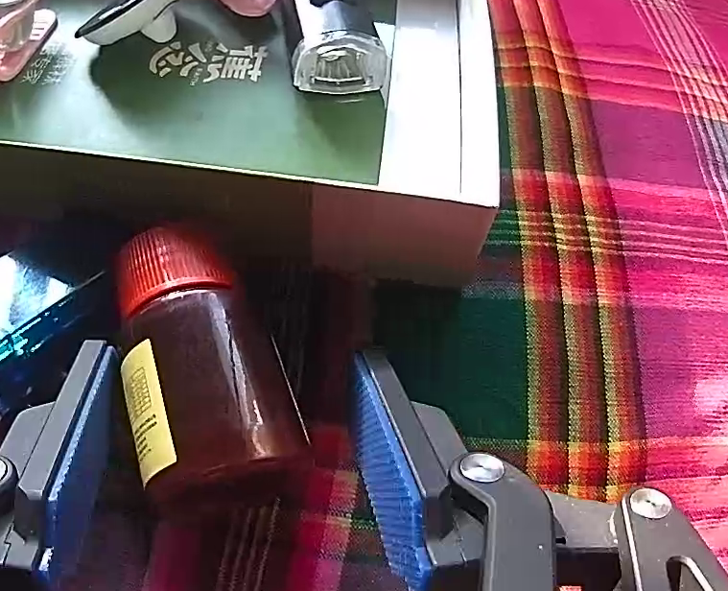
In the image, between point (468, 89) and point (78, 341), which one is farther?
point (468, 89)

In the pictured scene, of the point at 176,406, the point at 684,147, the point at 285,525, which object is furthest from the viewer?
the point at 684,147

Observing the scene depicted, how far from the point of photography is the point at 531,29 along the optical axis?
19.5 cm

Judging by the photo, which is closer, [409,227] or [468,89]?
[409,227]

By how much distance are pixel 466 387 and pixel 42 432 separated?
0.293 ft

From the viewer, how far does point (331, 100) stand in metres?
0.171

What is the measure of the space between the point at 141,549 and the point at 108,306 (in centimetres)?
5.6

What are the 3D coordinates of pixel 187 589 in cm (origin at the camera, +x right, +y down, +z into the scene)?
(-3.3, 6.3, 10.9)

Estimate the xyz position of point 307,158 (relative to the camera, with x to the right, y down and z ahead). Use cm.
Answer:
(-1.5, -3.8, 16.0)

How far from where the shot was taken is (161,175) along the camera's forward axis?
116 millimetres

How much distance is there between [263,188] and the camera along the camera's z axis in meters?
0.117

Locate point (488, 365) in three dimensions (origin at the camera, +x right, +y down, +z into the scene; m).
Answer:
(0.029, 0.017, 0.136)

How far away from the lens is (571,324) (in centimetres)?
14.2

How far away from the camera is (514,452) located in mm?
127

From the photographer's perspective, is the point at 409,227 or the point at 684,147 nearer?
the point at 409,227

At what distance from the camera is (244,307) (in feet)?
0.368

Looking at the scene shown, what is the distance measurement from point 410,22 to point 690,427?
0.508 ft

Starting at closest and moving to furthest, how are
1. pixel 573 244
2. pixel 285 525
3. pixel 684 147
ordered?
pixel 285 525, pixel 573 244, pixel 684 147

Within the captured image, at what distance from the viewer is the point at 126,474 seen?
4.68 inches

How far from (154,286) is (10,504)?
5.2 cm

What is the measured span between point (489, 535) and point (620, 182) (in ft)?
0.408

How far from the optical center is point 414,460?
89 millimetres
